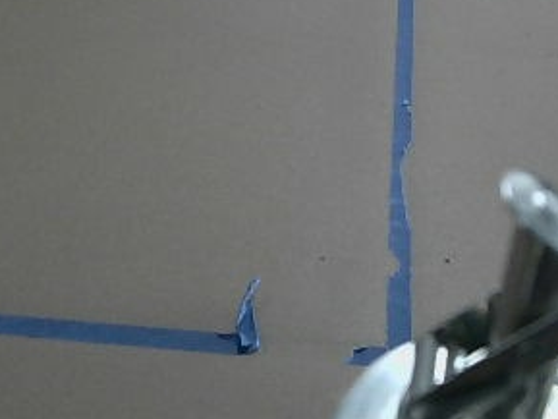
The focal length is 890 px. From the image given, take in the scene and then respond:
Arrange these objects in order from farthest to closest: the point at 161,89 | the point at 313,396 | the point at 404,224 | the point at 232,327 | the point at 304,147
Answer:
the point at 161,89 > the point at 304,147 > the point at 404,224 > the point at 232,327 > the point at 313,396

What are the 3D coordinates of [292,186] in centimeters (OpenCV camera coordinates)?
(0.7, -1.1, 42.4)

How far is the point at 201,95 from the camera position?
1.565 ft

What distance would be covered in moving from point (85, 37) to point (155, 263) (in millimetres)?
190

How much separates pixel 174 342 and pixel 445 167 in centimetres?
16.8

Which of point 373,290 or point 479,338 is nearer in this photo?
point 479,338

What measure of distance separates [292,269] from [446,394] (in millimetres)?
270

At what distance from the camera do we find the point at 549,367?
0.104m

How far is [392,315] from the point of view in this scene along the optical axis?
0.362 metres

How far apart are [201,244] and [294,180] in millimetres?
61

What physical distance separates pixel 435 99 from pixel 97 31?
0.644ft

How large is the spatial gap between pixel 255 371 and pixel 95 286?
0.079m

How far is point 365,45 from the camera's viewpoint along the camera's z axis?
0.523 meters

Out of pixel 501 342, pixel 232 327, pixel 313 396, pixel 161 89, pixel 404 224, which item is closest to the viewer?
pixel 501 342

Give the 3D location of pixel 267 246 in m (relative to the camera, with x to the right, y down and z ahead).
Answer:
(-0.005, 0.016, 0.392)

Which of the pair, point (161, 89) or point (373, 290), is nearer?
point (373, 290)

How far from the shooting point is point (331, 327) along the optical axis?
0.356 meters

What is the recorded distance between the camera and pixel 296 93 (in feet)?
1.581

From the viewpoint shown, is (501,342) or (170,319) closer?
(501,342)

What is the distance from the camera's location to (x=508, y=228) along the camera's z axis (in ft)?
1.325

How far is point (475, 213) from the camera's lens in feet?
1.351

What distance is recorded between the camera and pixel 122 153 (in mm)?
437

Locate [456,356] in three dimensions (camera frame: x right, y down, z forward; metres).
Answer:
(0.023, 0.019, 0.116)
